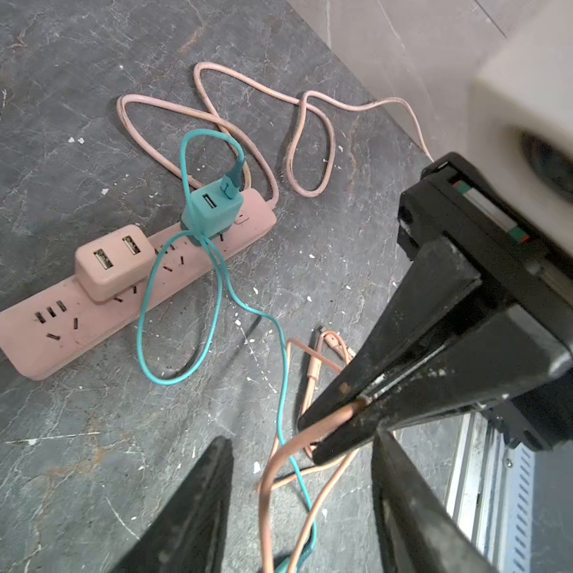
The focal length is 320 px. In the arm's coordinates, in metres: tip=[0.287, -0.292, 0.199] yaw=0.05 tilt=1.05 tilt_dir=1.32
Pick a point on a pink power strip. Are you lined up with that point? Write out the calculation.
Pink power strip: pixel (42, 346)
Where the gripper would land if it went straight down: (188, 462)
Gap right in the picture ≈ -0.105 m
Gap up in the picture ≈ 0.059 m
Picture right, in the arm's axes = (cos(yaw), sin(yaw)) = (cos(0.05), sin(0.05)) = (0.999, 0.050)
Picture up, in the arm's axes = (-sin(yaw), cos(yaw)) = (-0.050, 0.999)
Move = gap right × picture right + gap up × picture up = -0.105 × (0.999, 0.050) + 0.059 × (-0.050, 0.999) = (-0.108, 0.054) m
Target = tip + move = (0.287, -0.292) + (-0.108, 0.054) = (0.179, -0.238) m
Distance to move = √((-0.108)² + 0.054²) = 0.121 m
Lined up (within 0.02 m)? 0.121 ≥ 0.02, so no
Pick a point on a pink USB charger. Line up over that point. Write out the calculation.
Pink USB charger: pixel (112, 263)
Where the gripper would land if it went straight down: (188, 462)
Gap right in the picture ≈ -0.076 m
Gap up in the picture ≈ 0.100 m
Picture right, in the arm's axes = (cos(yaw), sin(yaw)) = (cos(0.05), sin(0.05)) = (0.999, 0.050)
Picture up, in the arm's axes = (-sin(yaw), cos(yaw)) = (-0.050, 0.999)
Move = gap right × picture right + gap up × picture up = -0.076 × (0.999, 0.050) + 0.100 × (-0.050, 0.999) = (-0.081, 0.096) m
Target = tip + move = (0.287, -0.292) + (-0.081, 0.096) = (0.206, -0.196) m
Distance to move = √((-0.081)² + 0.096²) = 0.126 m
Lined up to begin with (within 0.02 m)? 0.126 ≥ 0.02, so no
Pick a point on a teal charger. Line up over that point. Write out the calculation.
Teal charger: pixel (212, 213)
Where the gripper would land if it went straight down: (188, 462)
Gap right in the picture ≈ -0.022 m (measured in the arm's xy plane; from this camera angle, the point appears right of the landing spot)
Gap up in the picture ≈ 0.155 m
Picture right, in the arm's axes = (cos(yaw), sin(yaw)) = (cos(0.05), sin(0.05)) = (0.999, 0.050)
Picture up, in the arm's axes = (-sin(yaw), cos(yaw)) = (-0.050, 0.999)
Move = gap right × picture right + gap up × picture up = -0.022 × (0.999, 0.050) + 0.155 × (-0.050, 0.999) = (-0.030, 0.154) m
Target = tip + move = (0.287, -0.292) + (-0.030, 0.154) = (0.257, -0.138) m
Distance to move = √((-0.030)² + 0.154²) = 0.157 m
Lined up to begin with (within 0.02 m)? 0.157 ≥ 0.02, so no
